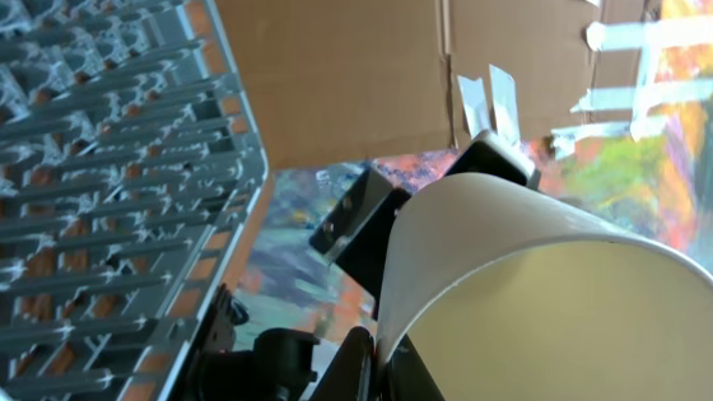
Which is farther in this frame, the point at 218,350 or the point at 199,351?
the point at 218,350

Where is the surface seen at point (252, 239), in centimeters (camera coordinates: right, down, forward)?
(-20.2, 7.7, 82.2)

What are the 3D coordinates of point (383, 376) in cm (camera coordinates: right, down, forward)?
(0.5, 3.3, 7.7)

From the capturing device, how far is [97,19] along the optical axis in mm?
436

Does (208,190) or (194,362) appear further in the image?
(208,190)

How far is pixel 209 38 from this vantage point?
22.60 inches

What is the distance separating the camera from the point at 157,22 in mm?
530

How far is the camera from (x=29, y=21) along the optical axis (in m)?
0.370

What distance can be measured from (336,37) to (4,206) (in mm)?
651

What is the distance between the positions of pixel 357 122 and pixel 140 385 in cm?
69.9

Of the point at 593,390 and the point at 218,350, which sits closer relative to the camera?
the point at 593,390

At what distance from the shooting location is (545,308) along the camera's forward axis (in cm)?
13.4

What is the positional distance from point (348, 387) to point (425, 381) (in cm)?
1.3

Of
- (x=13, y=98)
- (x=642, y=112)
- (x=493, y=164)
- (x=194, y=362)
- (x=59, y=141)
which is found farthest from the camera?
(x=642, y=112)

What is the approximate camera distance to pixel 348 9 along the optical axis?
0.815 meters

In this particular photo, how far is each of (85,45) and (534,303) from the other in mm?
471

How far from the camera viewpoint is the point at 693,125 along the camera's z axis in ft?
3.140

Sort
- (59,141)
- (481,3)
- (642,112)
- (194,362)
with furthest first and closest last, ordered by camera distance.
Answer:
(642,112), (481,3), (194,362), (59,141)

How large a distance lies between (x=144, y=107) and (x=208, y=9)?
0.159 meters

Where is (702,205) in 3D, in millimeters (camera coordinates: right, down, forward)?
(941, 14, 1065)

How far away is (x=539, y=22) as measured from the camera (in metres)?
0.836

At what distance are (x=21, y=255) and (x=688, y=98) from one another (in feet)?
4.040

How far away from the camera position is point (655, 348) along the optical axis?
10.5 centimetres
